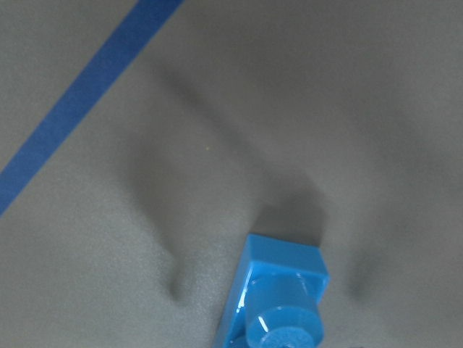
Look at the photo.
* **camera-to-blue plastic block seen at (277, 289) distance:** 4.8 inches.
